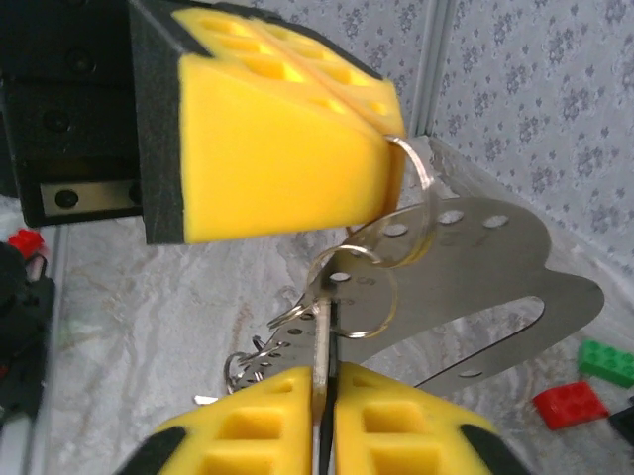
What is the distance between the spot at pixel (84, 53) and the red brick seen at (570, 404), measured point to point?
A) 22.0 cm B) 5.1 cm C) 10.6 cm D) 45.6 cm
D
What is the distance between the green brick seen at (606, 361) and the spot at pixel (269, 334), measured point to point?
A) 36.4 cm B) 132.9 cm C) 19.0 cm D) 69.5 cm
A
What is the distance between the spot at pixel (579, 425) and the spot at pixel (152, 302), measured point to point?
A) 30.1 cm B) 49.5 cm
B
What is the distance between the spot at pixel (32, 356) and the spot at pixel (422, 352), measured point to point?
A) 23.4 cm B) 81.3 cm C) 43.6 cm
C
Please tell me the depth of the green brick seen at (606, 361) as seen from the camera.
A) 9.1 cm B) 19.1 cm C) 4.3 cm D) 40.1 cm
D
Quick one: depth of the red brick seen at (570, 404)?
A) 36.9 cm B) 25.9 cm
A
